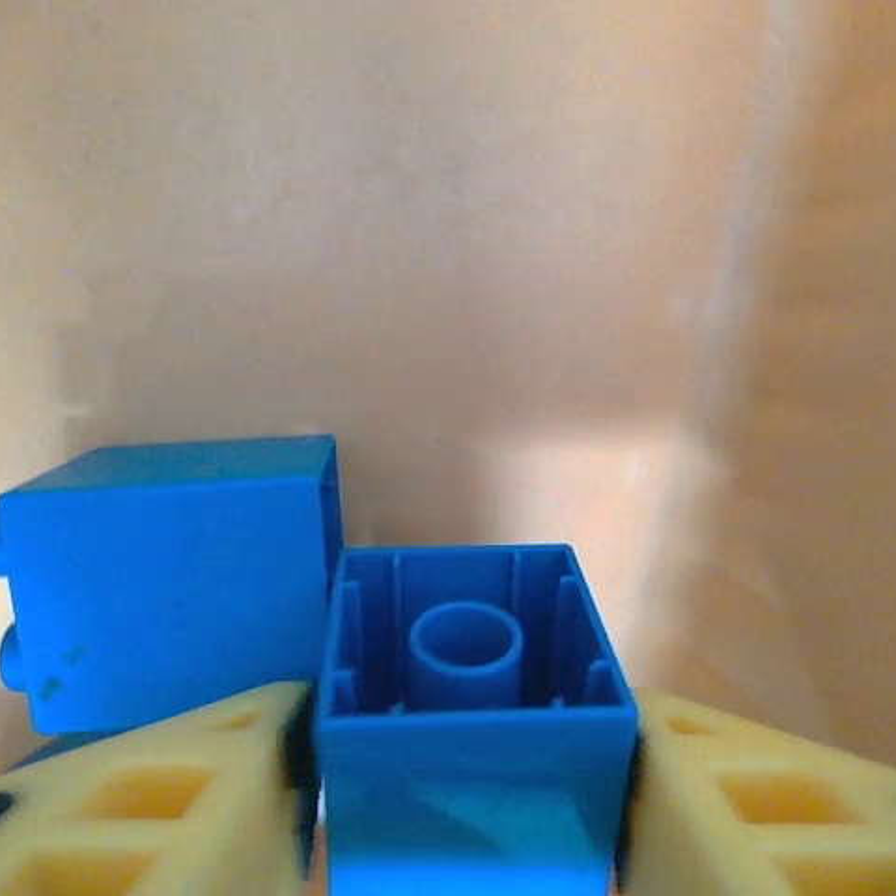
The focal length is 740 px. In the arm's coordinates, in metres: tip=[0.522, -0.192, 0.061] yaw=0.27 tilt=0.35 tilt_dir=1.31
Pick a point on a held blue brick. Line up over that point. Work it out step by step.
Held blue brick: at (475, 719)
Where the gripper would land: (464, 722)
Error right in the picture: about -0.003 m
Error up in the picture: about 0.011 m
Picture right, in the arm's axes = (cos(yaw), sin(yaw)) = (cos(0.27), sin(0.27)) = (0.964, 0.267)
Picture up, in the arm's axes = (-sin(yaw), cos(yaw)) = (-0.267, 0.964)
Move = error right * picture right + error up * picture up = -0.003 * (0.964, 0.267) + 0.011 * (-0.267, 0.964) = (-0.006, 0.010) m
Goal = tip + move = (0.522, -0.192) + (-0.006, 0.010) = (0.516, -0.182) m
Length of the move = sqrt((-0.006)^2 + 0.010^2) = 0.012 m
Lined up to begin with (within 0.02 m)? 0.012 < 0.02, so yes
